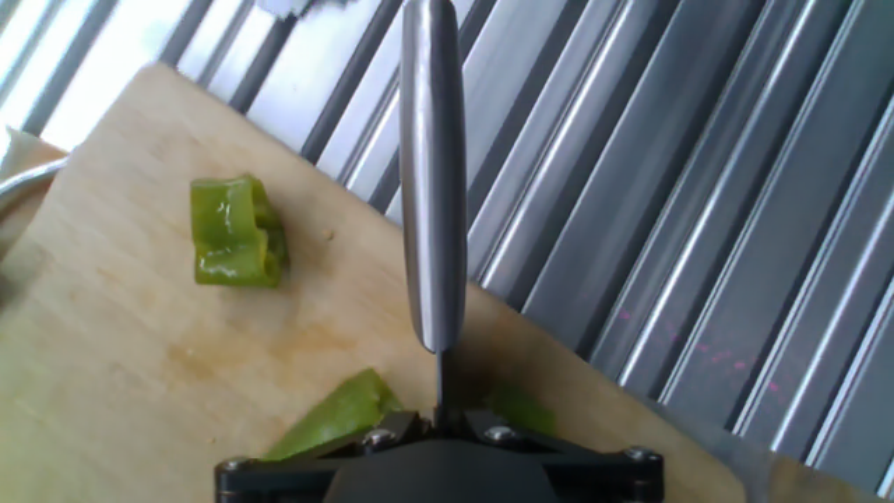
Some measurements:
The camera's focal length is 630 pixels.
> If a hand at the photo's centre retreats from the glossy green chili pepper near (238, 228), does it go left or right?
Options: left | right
right
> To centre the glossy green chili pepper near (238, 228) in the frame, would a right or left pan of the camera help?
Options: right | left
left
